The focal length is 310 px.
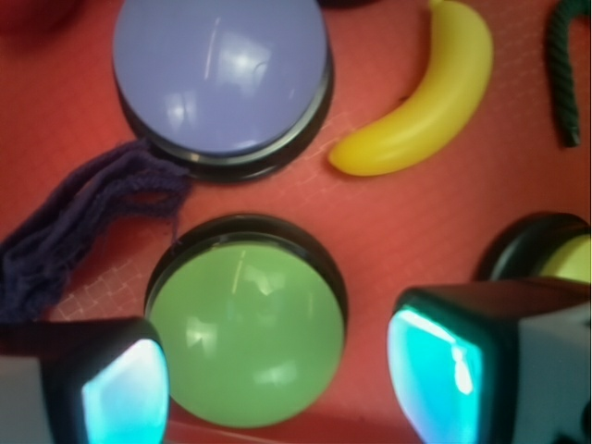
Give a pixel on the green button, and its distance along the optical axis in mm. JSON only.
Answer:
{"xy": [246, 338], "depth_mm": 105}

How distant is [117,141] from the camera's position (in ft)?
0.41

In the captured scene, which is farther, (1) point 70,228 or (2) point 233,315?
(2) point 233,315

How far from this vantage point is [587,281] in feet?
0.38

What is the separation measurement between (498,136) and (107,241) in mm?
186

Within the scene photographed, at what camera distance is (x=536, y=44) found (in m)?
0.14

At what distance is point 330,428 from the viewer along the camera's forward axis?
0.14 meters

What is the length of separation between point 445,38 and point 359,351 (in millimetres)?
141

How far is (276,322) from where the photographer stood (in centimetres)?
10.5

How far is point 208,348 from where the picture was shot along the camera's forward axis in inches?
4.10

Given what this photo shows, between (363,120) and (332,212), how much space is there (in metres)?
0.04

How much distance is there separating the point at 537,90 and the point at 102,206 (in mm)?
200

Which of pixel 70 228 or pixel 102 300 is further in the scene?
pixel 102 300

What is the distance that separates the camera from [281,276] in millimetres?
104

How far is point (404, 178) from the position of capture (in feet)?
0.45

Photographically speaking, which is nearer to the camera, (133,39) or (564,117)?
(133,39)

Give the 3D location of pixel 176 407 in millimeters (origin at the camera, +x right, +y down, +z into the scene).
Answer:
(-46, 80, 130)

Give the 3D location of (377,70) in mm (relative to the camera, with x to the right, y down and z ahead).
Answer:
(42, -68, 131)
